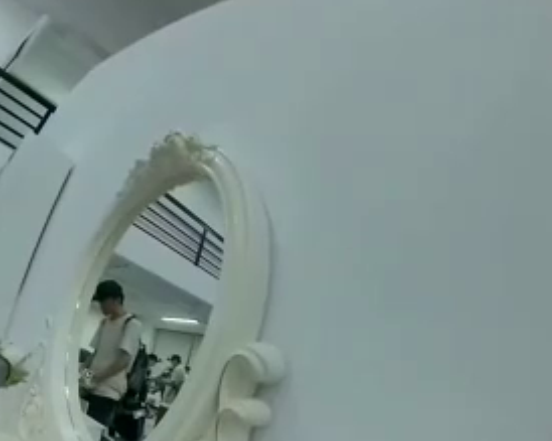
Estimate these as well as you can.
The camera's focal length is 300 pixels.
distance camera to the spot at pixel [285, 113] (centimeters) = 61
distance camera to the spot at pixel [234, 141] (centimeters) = 65
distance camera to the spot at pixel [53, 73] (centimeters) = 386
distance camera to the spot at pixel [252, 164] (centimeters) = 58
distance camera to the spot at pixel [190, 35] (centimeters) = 135
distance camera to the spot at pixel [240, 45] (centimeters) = 94
